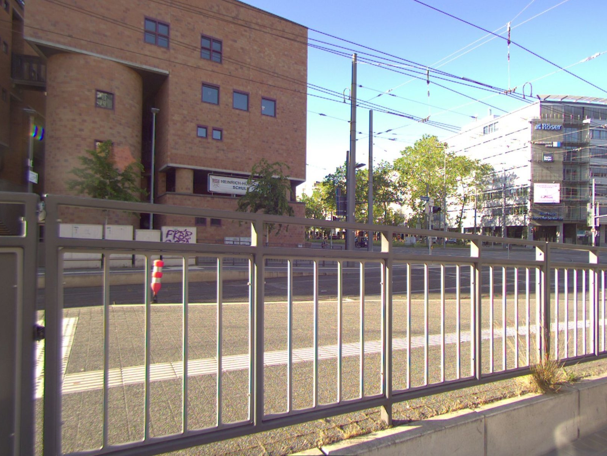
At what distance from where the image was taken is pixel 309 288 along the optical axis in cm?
963

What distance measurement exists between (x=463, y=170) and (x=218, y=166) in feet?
145

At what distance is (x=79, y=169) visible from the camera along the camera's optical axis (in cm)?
2075

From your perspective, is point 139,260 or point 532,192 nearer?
point 139,260

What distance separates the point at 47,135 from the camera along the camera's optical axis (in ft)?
85.5

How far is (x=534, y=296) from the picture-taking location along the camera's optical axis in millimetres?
7735

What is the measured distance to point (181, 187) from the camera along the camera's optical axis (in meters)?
29.2

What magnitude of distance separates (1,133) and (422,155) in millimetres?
57032

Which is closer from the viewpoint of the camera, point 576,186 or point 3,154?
point 3,154

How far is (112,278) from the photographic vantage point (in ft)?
33.2

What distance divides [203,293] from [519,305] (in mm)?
6462

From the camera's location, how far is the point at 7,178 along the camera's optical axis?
1370 inches

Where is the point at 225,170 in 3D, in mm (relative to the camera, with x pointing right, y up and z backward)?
(-6462, 4567, -31286)

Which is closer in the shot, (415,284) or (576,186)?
(415,284)

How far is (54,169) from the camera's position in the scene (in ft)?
84.4

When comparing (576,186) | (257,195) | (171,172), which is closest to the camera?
(257,195)

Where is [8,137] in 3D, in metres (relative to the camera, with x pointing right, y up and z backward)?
(-26.41, 7.76, -34.79)

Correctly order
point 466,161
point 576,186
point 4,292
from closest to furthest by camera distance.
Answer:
point 4,292, point 466,161, point 576,186

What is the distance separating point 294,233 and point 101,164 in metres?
17.0

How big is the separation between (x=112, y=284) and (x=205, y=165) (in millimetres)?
21090

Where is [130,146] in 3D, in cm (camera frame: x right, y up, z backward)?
(-1264, 569, -2803)

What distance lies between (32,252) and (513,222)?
7335cm

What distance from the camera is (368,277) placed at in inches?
472
